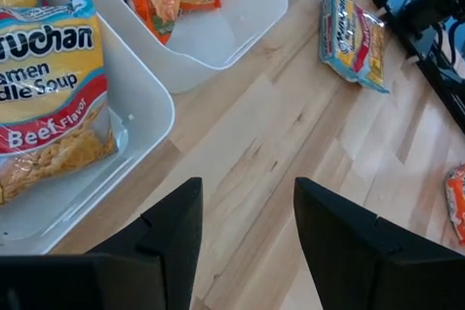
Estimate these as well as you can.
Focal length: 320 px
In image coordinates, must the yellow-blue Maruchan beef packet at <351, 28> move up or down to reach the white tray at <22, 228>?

down

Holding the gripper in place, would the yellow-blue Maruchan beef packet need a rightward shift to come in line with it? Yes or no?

No

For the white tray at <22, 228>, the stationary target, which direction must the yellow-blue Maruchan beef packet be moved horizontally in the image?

left

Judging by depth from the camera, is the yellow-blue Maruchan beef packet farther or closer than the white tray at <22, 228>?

farther

